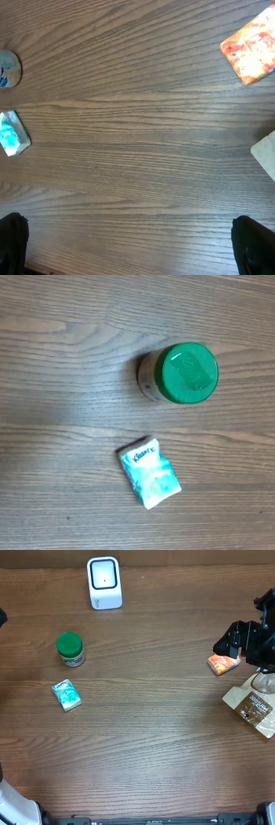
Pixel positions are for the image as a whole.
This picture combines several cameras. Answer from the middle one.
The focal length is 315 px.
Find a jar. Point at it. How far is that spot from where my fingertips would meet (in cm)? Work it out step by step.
Where the fingertips would meet: at (128, 500), depth ≈ 9.5 cm
Jar: at (182, 373), depth ≈ 32.2 cm
Forward = object depth - fingertip depth = 32.2 - 9.5 = 22.7 cm
Right of the fingertips ≈ 5.2 cm
Down from the fingertips ≈ -5.0 cm
Total distance = sqrt(forward^2 + right^2 + down^2) = sqrt(22.7^2 + 5.2^2 + (-5.0)^2) = 23.8 cm
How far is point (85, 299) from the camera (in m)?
0.38
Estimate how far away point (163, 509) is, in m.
0.41
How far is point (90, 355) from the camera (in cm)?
38.2
